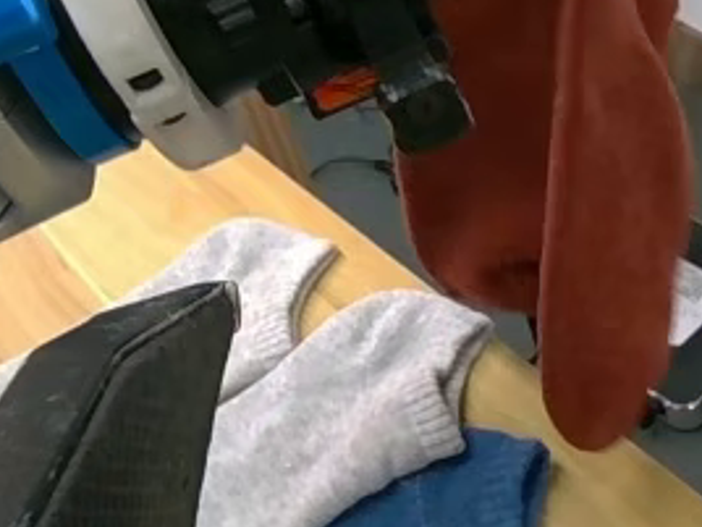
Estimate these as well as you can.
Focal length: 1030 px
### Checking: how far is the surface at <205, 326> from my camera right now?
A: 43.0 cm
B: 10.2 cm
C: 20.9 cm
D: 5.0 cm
B

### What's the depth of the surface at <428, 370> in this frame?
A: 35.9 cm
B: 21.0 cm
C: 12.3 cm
A

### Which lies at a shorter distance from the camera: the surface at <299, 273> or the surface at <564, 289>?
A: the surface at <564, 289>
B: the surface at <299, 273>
A

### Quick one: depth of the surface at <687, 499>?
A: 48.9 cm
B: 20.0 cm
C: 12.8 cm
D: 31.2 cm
D

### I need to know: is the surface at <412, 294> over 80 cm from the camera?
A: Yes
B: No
B

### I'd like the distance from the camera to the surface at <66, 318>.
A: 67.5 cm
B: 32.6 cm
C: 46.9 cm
C

